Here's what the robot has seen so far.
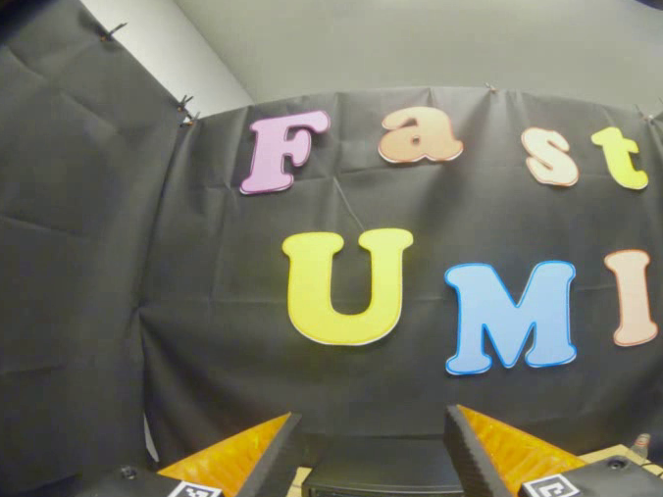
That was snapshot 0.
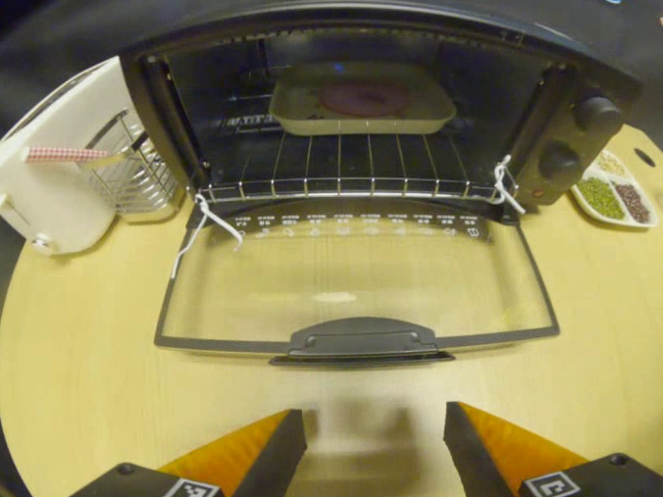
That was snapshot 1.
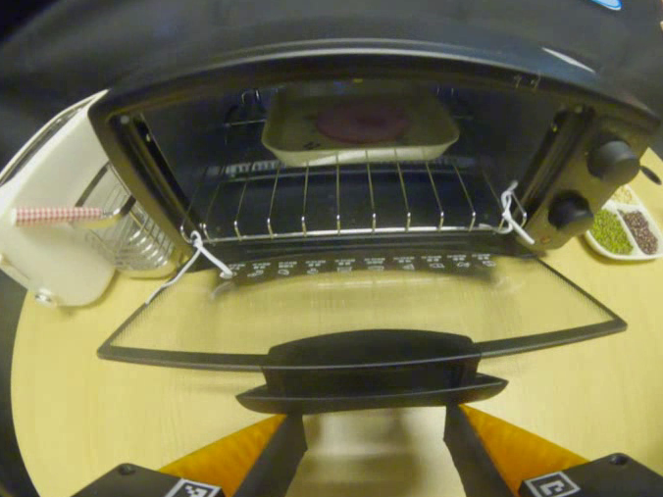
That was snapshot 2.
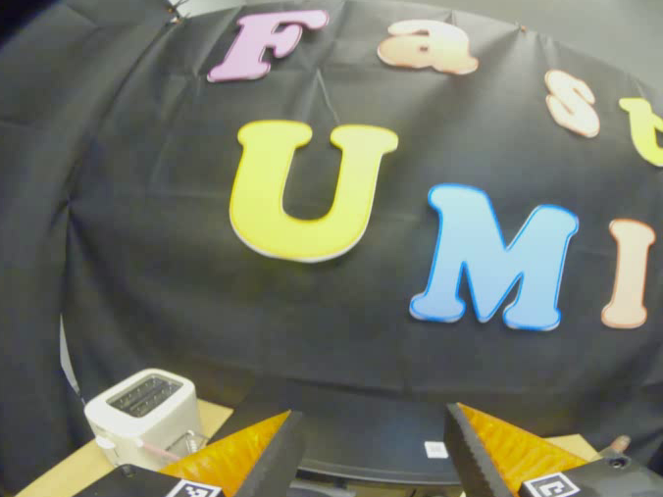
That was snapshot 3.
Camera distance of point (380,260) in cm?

~63 centimeters

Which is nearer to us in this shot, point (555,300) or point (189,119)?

point (555,300)

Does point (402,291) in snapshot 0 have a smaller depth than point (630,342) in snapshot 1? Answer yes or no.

no

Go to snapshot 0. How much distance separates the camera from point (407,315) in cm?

~71 centimeters

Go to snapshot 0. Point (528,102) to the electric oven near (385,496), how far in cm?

~129 centimeters

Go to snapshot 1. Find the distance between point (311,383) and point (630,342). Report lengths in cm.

~28 centimeters

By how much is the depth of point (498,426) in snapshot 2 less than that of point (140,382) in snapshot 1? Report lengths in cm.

9 centimeters

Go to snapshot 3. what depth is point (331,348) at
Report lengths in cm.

~64 centimeters

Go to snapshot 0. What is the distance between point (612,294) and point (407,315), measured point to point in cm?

~59 centimeters

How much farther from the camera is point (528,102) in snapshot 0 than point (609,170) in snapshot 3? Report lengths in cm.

26 centimeters

